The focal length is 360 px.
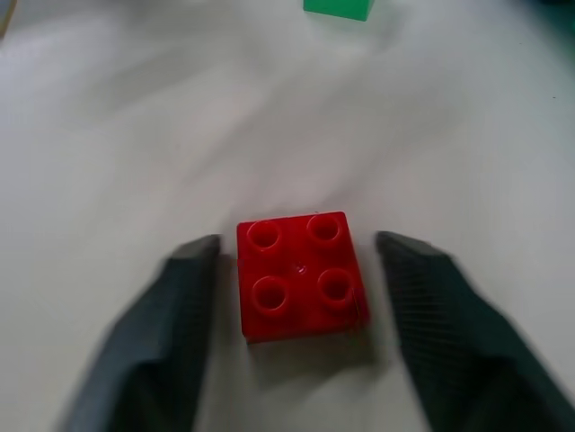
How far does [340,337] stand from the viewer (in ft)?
0.32

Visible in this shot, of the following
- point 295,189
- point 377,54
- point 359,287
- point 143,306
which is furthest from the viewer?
point 377,54

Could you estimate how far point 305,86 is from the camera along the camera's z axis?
15.6 cm

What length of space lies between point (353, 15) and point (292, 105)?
6.0cm

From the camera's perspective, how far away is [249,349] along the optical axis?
0.319ft

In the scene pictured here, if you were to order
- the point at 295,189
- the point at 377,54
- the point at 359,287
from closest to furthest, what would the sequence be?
the point at 359,287
the point at 295,189
the point at 377,54

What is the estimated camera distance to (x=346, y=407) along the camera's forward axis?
0.09m

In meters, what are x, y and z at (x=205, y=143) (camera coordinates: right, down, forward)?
(-0.030, -0.028, 0.140)

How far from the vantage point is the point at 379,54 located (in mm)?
165

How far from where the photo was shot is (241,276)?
0.09m

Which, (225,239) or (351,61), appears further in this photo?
(351,61)

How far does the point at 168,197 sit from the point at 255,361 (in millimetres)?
64

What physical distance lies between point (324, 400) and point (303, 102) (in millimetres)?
113

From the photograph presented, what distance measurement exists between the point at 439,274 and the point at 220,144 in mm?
95

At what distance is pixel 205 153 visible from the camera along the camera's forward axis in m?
0.14

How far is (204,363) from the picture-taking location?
3.52 inches

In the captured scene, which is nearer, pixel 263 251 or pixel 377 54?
pixel 263 251

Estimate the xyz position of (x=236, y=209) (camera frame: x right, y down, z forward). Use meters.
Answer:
(-0.016, -0.002, 0.123)

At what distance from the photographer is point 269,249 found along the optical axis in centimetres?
9.6

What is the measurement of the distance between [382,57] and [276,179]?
0.08 metres

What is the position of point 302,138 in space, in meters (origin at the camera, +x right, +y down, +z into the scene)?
(0.008, -0.030, 0.141)

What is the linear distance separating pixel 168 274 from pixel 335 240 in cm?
4.4

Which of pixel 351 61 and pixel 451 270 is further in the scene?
pixel 351 61
